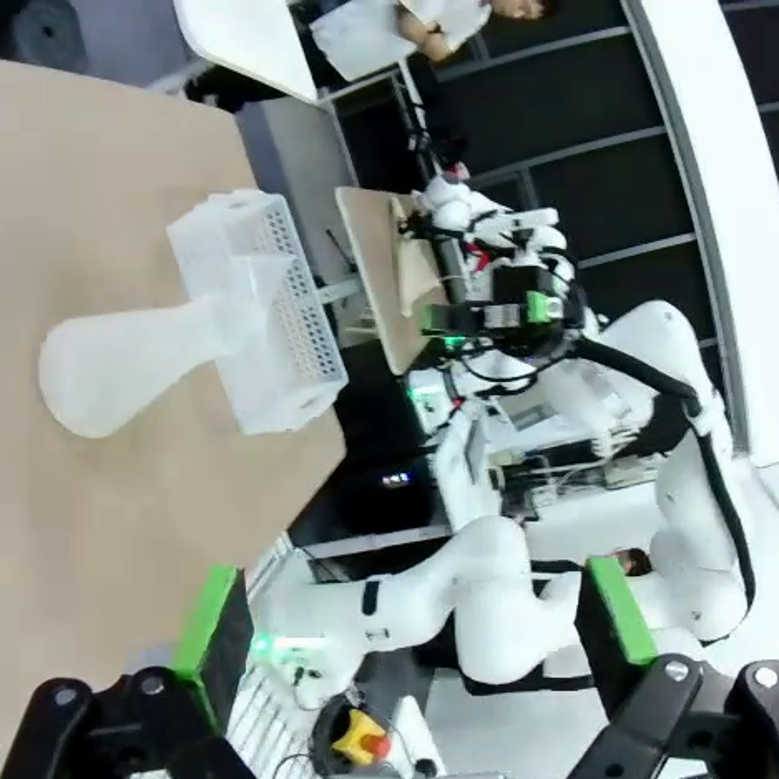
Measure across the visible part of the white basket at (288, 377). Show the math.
Actual span ≈ 29.0 cm
Opposite edges: (218, 195), (300, 427)
Apparent span = √((300 − 218)² + (427 − 195)²) = 246 px
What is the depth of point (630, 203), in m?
4.32
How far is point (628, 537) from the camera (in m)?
3.97
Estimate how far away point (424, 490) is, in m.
2.89
